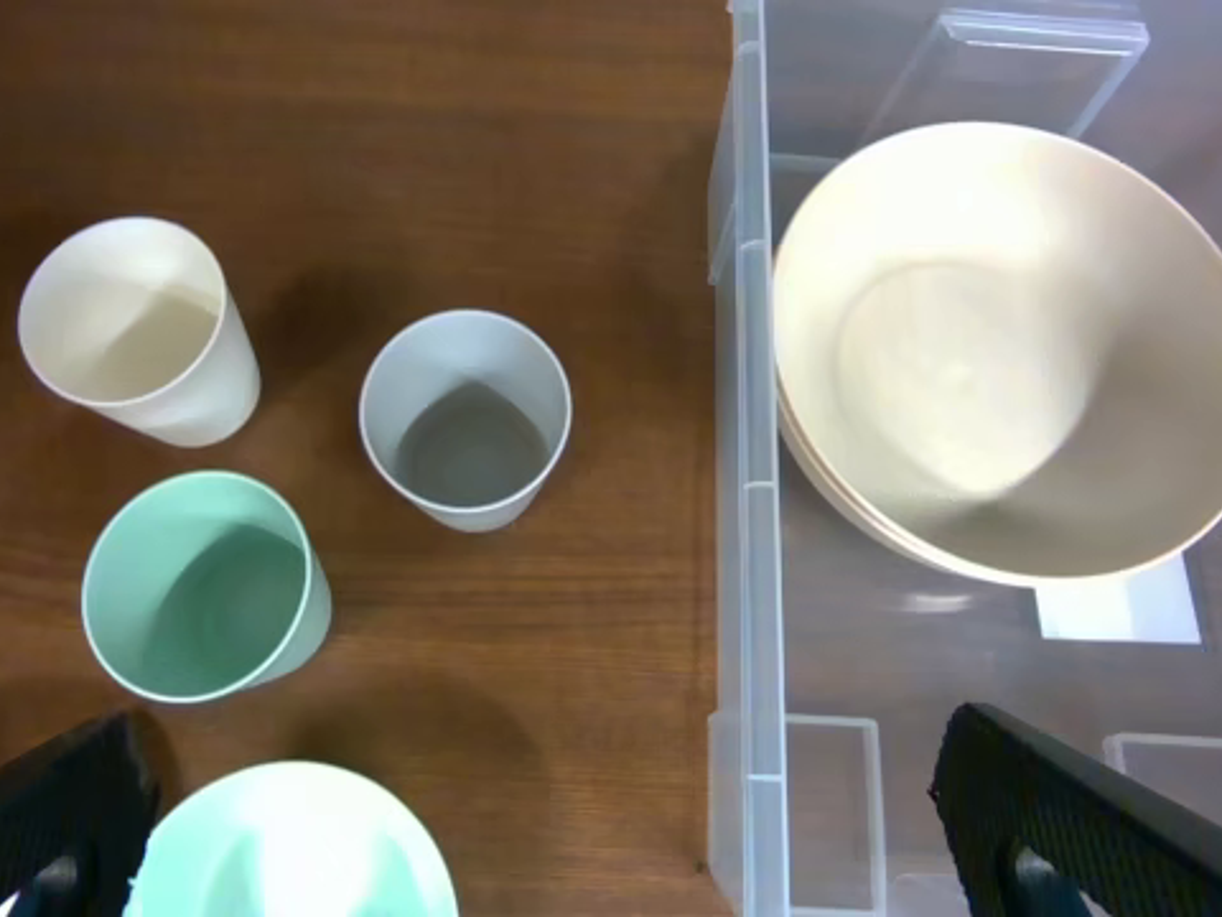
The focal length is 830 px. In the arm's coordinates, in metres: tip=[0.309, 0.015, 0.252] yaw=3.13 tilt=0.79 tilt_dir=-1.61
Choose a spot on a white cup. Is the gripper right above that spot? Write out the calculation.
White cup: at (133, 342)
Going straight down, the gripper lands at: (531, 745)
Gap right in the picture ≈ -0.175 m
Gap up in the picture ≈ 0.164 m
Picture right, in the arm's axes = (cos(yaw), sin(yaw)) = (cos(3.13), sin(3.13)) = (-1.000, 0.012)
Picture up, in the arm's axes = (-sin(yaw), cos(yaw)) = (-0.012, -1.000)
Move = gap right × picture right + gap up × picture up = -0.175 × (-1.000, 0.012) + 0.164 × (-0.012, -1.000) = (0.173, -0.166) m
Goal = tip + move = (0.309, 0.015) + (0.173, -0.166) = (0.482, -0.151) m
Length of the move = √(0.173² + (-0.166)²) = 0.240 m
Lined up (within 0.02 m)? 0.240 ≥ 0.02, so no
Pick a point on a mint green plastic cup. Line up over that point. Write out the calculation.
Mint green plastic cup: at (207, 589)
Going straight down, the gripper lands at: (531, 745)
Gap right in the picture ≈ -0.138 m
Gap up in the picture ≈ 0.061 m
Picture right, in the arm's axes = (cos(yaw), sin(yaw)) = (cos(3.13), sin(3.13)) = (-1.000, 0.012)
Picture up, in the arm's axes = (-sin(yaw), cos(yaw)) = (-0.012, -1.000)
Move = gap right × picture right + gap up × picture up = -0.138 × (-1.000, 0.012) + 0.061 × (-0.012, -1.000) = (0.137, -0.063) m
Goal = tip + move = (0.309, 0.015) + (0.137, -0.063) = (0.446, -0.048) m
Length of the move = √(0.137² + (-0.063)²) = 0.151 m
Lined up already (within 0.02 m)? 0.151 ≥ 0.02, so no
